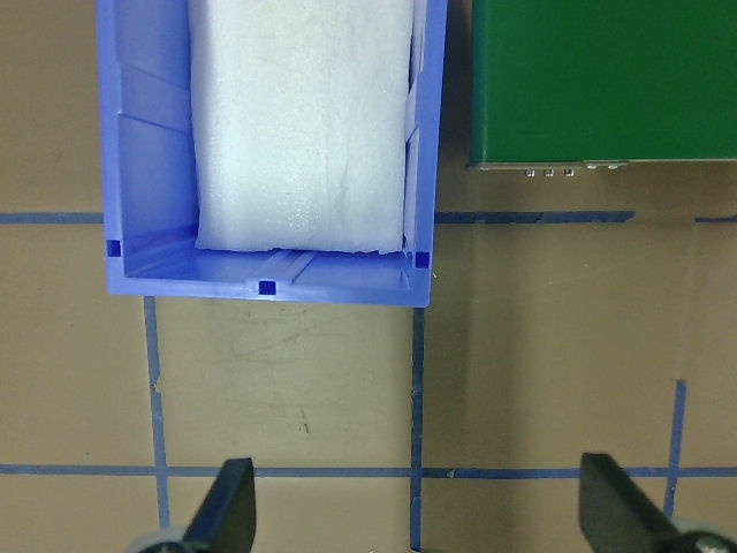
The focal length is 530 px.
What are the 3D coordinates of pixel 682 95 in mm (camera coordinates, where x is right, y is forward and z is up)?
(217, 371, 128)

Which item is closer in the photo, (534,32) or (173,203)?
(534,32)

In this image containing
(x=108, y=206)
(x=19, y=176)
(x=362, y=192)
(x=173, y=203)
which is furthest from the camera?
(x=19, y=176)

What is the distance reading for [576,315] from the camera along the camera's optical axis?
47.3 centimetres

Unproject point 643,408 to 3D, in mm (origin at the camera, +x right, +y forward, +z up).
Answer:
(248, 487, -119)

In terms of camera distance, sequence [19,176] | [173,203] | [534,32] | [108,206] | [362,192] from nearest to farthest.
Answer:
[108,206]
[534,32]
[173,203]
[362,192]
[19,176]

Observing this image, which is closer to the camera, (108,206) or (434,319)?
(108,206)

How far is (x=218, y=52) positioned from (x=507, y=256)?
28.7 centimetres

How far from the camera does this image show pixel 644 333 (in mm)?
476

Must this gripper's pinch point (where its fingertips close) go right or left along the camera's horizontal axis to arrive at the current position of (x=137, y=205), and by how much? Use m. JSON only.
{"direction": "left", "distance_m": 0.164}

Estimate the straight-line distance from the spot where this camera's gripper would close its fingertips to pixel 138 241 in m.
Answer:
0.261

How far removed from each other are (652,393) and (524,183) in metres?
0.225

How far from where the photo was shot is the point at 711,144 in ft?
1.232

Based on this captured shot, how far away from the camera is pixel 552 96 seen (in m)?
0.373

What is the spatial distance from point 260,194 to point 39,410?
0.299m

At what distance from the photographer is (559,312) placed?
473 mm

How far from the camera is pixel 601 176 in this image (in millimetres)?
453

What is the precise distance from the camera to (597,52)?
36.8 centimetres

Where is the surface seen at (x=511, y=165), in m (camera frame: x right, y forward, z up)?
(0.100, 0.382, 0.081)

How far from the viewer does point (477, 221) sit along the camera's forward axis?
0.460 m

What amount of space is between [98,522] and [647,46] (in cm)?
61.9

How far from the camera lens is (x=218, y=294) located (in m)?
0.330

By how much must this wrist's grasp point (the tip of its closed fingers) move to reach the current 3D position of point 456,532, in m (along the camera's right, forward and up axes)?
(0.069, 0.350, -0.186)

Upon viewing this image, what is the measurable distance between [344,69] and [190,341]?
26.9 centimetres

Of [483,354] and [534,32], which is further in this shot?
[483,354]

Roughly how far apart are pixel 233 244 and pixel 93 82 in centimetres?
18.3

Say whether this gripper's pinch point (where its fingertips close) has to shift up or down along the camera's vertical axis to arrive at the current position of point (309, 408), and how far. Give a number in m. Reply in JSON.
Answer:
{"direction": "down", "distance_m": 0.062}
